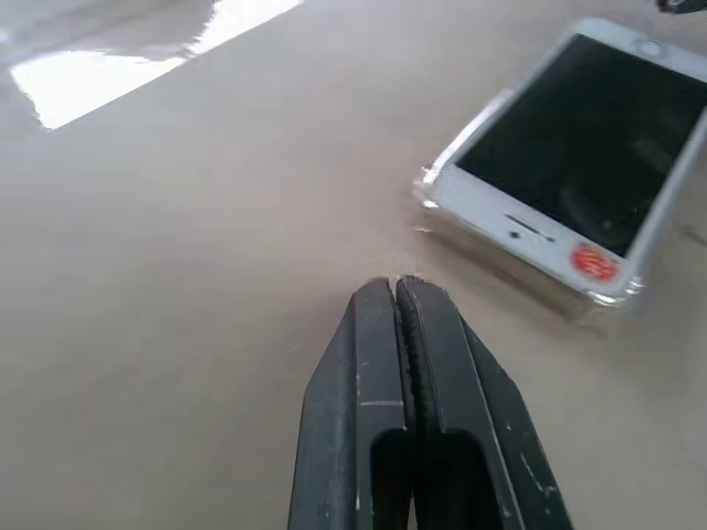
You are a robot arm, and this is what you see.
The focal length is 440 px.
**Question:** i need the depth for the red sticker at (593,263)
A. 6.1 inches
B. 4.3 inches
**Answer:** B.

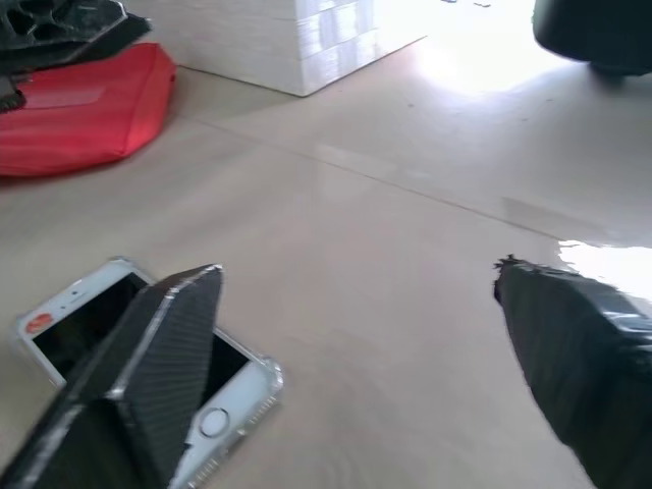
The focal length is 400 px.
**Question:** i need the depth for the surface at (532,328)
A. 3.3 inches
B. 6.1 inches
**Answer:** A.

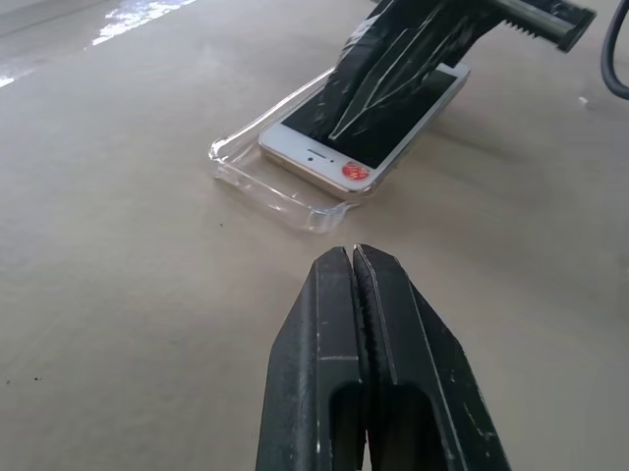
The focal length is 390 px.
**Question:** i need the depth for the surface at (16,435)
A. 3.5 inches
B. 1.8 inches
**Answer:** A.

